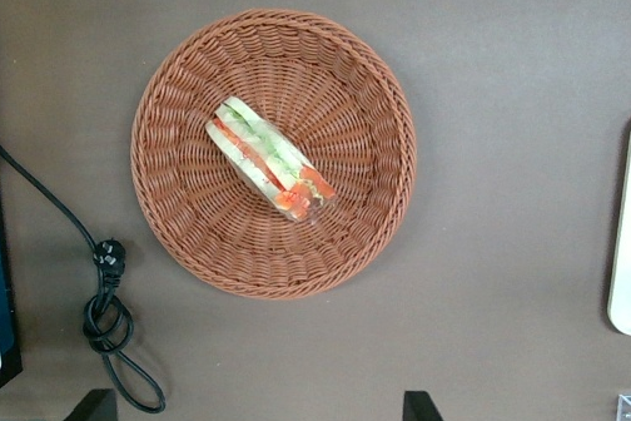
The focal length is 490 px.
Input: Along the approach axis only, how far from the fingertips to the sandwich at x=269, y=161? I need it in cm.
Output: Still 29.4cm.
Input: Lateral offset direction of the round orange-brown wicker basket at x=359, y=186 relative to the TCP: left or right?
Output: Right, that's it.
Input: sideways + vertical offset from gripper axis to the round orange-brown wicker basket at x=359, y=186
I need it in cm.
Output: You'd move 8.0cm to the right and 5.1cm up.
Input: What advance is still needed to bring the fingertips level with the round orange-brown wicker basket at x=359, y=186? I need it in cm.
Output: 38.8cm along the approach axis.
